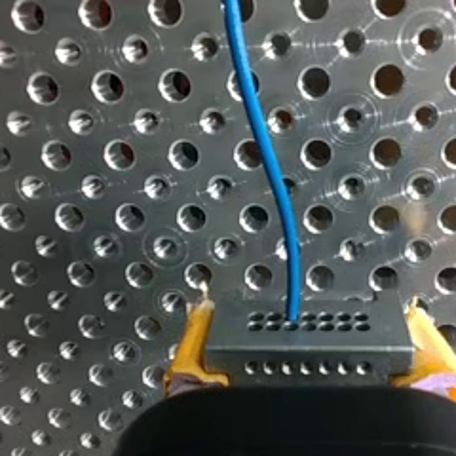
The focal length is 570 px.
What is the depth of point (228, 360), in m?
0.12
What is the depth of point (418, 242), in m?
0.18
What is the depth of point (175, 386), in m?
0.12
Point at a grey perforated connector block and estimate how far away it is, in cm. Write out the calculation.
Position in the image: (344, 346)
Opposite edges: (208, 342), (411, 342)
Span in the image = 411 - 208 = 203 px
Real span ≈ 4.3 cm
Depth = focal length × real span / span in the image = 570 × 4.3 / 203 = 12.1 cm
